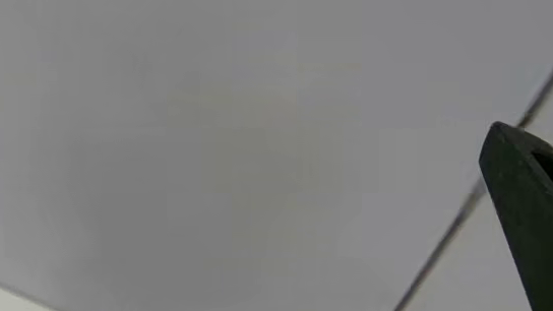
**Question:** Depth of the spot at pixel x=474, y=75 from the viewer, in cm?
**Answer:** 26.0 centimetres from the camera.

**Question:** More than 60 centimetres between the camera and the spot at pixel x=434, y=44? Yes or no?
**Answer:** no

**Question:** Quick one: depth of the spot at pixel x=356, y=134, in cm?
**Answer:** Estimated at 28.2 centimetres.

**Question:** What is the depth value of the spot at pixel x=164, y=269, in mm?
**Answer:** About 346 millimetres.

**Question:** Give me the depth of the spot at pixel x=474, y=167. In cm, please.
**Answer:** 28.0 centimetres, roughly.

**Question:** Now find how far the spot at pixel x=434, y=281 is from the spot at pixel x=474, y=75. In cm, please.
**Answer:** Looks like 10.3 centimetres.

